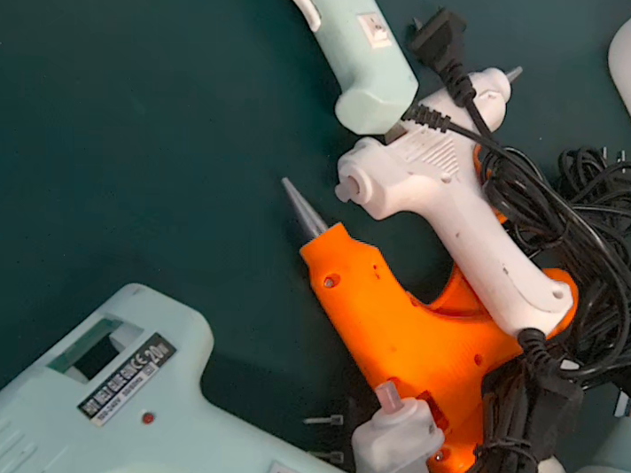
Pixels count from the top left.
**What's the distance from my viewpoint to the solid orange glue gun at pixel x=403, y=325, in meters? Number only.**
0.220

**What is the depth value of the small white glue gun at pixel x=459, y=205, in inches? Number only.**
9.0

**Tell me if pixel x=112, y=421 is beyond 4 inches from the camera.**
Yes.

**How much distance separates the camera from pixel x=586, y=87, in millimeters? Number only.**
320

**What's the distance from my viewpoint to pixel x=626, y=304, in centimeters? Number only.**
23.2

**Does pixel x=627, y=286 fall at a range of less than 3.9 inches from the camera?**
No.

